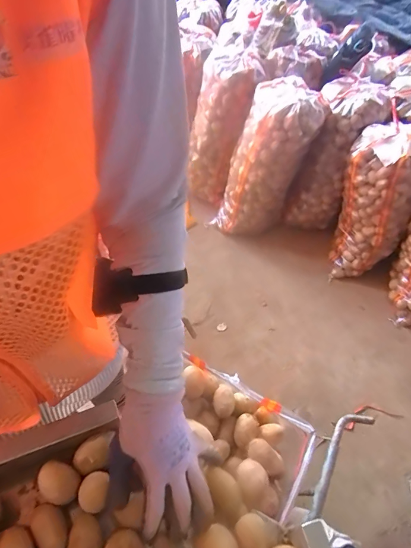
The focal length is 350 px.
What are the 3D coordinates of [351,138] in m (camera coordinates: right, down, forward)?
(0.551, -0.512, 1.311)

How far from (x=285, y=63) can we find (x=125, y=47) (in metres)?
1.425

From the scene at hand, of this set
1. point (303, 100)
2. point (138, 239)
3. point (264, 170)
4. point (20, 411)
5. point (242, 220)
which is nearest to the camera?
point (138, 239)

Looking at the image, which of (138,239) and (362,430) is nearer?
(138,239)

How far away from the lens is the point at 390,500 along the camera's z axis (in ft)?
3.607

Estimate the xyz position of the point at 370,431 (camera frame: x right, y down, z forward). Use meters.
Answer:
(0.578, 0.551, 1.217)

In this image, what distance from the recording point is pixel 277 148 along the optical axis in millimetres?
1249

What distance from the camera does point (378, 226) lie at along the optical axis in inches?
52.61

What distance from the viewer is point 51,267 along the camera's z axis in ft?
0.831

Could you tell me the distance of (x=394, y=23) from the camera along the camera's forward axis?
153.6 cm

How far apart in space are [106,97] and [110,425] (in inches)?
14.47

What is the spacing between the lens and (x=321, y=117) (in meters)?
1.237

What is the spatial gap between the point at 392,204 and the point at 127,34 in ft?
4.182

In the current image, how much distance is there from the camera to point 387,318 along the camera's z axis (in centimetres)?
146.7

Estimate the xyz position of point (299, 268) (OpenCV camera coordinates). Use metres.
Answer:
(0.415, -0.022, 1.542)

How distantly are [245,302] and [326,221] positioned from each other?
1.784ft

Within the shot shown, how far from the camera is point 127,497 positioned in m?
0.386

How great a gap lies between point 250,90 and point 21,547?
141.4 cm

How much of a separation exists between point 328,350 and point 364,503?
50.2 centimetres

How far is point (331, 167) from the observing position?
1.403m

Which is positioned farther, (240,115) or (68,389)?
(240,115)

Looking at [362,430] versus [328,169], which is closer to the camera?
[362,430]

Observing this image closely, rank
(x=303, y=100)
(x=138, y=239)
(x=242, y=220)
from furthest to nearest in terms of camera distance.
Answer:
(x=242, y=220) > (x=303, y=100) > (x=138, y=239)
